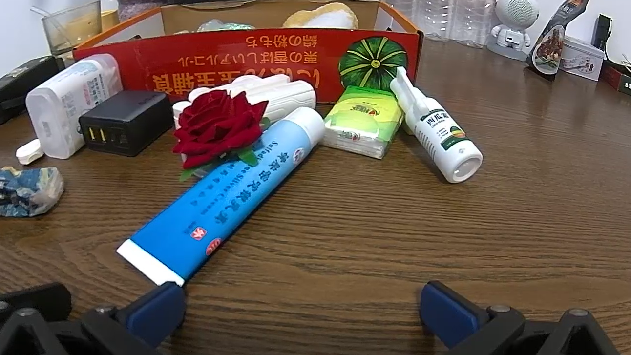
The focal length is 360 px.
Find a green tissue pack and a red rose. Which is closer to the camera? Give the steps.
Green tissue pack: pixel (362, 130), depth: about 24.2 cm
Red rose: pixel (218, 125), depth: about 19.5 cm
Compare the depths: 19.5 < 24.2
Closer to the camera: red rose
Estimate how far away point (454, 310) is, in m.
0.104
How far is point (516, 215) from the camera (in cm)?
20.3
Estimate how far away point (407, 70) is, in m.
0.286
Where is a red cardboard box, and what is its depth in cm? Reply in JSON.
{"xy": [255, 64], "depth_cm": 29.1}
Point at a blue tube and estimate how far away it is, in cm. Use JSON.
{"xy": [230, 191], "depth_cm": 19.1}
